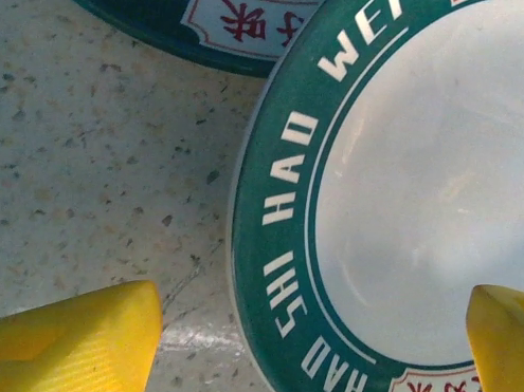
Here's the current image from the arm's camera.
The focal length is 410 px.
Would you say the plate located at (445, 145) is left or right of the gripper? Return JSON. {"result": "right"}
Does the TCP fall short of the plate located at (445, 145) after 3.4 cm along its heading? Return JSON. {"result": true}
